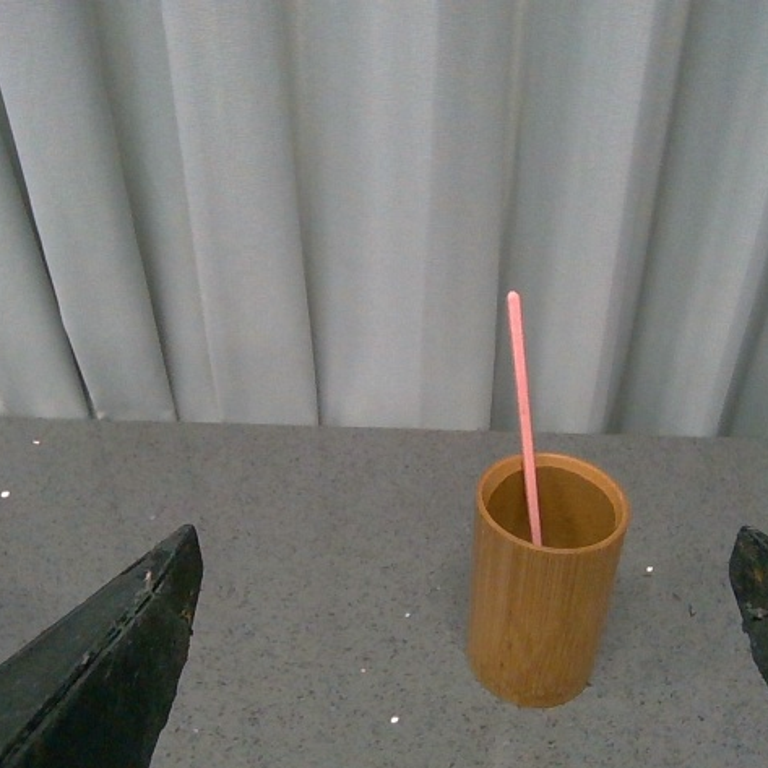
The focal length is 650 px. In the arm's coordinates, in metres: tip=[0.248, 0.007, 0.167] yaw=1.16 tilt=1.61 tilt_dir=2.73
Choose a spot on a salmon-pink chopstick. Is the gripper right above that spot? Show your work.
Salmon-pink chopstick: pixel (523, 390)
Going straight down, the gripper lands: below the image
Offset right in the image ≈ 0.060 m
Offset up in the image ≈ 0.253 m
Image right, in the arm's axes = (cos(yaw), sin(yaw)) = (cos(1.16), sin(1.16)) = (0.399, 0.917)
Image up, in the arm's axes = (-sin(yaw), cos(yaw)) = (-0.917, 0.399)
Move = offset right · image right + offset up · image up = 0.060 · (0.399, 0.917) + 0.253 · (-0.917, 0.399) = (-0.208, 0.156) m
Goal = tip + move = (0.248, 0.007) + (-0.208, 0.156) = (0.040, 0.163) m
Distance to move = √((-0.208)² + 0.156²) = 0.260 m
Lined up (within 0.02 m)? 0.260 ≥ 0.02, so no
